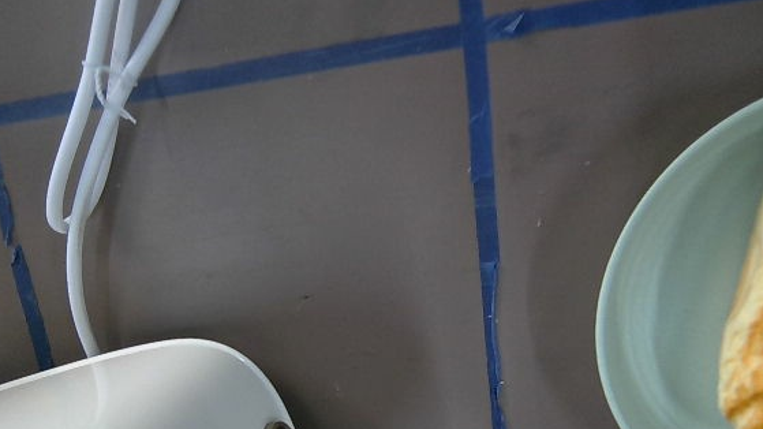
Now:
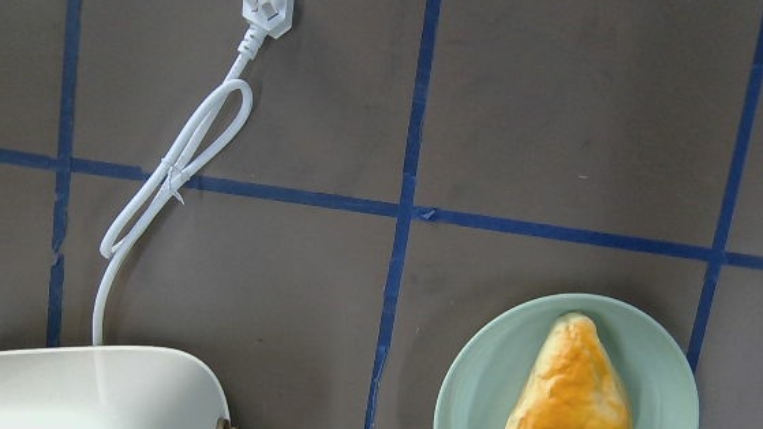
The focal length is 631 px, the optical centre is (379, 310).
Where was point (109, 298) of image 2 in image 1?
[88, 289]
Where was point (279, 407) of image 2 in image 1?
[359, 386]
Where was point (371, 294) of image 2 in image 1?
[451, 184]
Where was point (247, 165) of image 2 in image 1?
[213, 37]
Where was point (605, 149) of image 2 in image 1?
out of view
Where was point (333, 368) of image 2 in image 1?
[422, 312]
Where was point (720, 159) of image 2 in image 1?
out of view
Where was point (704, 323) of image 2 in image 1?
out of view
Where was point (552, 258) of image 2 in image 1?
[747, 38]
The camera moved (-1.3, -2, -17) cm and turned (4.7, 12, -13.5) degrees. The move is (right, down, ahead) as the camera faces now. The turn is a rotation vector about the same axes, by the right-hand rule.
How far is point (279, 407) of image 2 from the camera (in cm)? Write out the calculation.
In image 1: (359, 386)
Lens distortion: small
Corrected for the turn = (359, 386) rotated by (-4.7, -12, 13.5) degrees = (199, 419)
Shift in x = 199 − 279 = -80 px
Pixels from centre = 199 − 379 = -180 px
Depth = (focal length × move right − pixels from centre × move ahead) / shift = (631 × (-1.3) − (-180) × (-17)) / (-80) = (-820.3 − 3060) / (-80) = -3880.3 / (-80) = 48.5 cm
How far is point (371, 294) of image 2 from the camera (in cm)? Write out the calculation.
In image 1: (451, 184)
Lens distortion: small
Corrected for the turn = (451, 184) rotated by (-4.7, -12, 13.5) degrees = (340, 242)
Shift in y = 242 − 294 = -52 px
Pixels from centre = 242 − 310 = -68 px
Depth = (focal length × move down − pixels from centre × move ahead) / shift = (631 × (-2) − (-68) × (-17)) / (-52) = (-1262 − 1156) / (-52) = -2418 / (-52) = 46.5 cm
